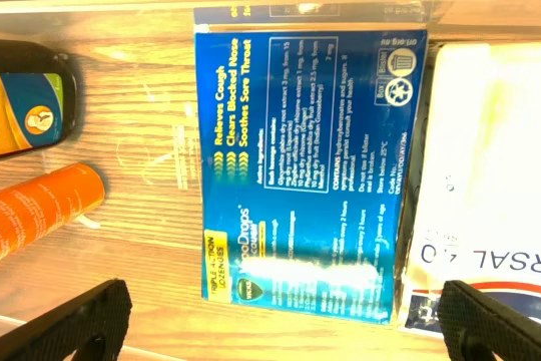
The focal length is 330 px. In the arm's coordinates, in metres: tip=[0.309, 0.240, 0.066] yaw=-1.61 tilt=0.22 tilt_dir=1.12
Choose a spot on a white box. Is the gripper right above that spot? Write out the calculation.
White box: at (512, 181)
Where the gripper would land: (299, 234)
Error right in the picture ≈ 0.067 m
Error up in the picture ≈ 0.031 m
Picture right, in the arm's axes = (cos(yaw), sin(yaw)) = (cos(-1.61), sin(-1.61)) = (-0.039, -0.999)
Picture up, in the arm's axes = (-sin(yaw), cos(yaw)) = (0.999, -0.039)
Move = error right * picture right + error up * picture up = 0.067 * (-0.039, -0.999) + 0.031 * (0.999, -0.039) = (0.028, -0.068) m
Target = tip + move = (0.309, 0.240) + (0.028, -0.068) = (0.337, 0.172) m
Length of the move = sqrt(0.028^2 + (-0.068)^2) = 0.074 m
Lined up (within 0.02 m)? 0.074 >= 0.02, so no
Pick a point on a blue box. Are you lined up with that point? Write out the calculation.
Blue box: at (308, 171)
Where the gripper would land: (299, 234)
Error right in the picture ≈ 0.002 m
Error up in the picture ≈ 0.026 m
Picture right, in the arm's axes = (cos(yaw), sin(yaw)) = (cos(-1.61), sin(-1.61)) = (-0.039, -0.999)
Picture up, in the arm's axes = (-sin(yaw), cos(yaw)) = (0.999, -0.039)
Move = error right * picture right + error up * picture up = 0.002 * (-0.039, -0.999) + 0.026 * (0.999, -0.039) = (0.026, -0.003) m
Target = tip + move = (0.309, 0.240) + (0.026, -0.003) = (0.335, 0.237) m
Length of the move = sqrt(0.026^2 + (-0.003)^2) = 0.026 m
Lined up (within 0.02 m)? 0.026 >= 0.02, so no
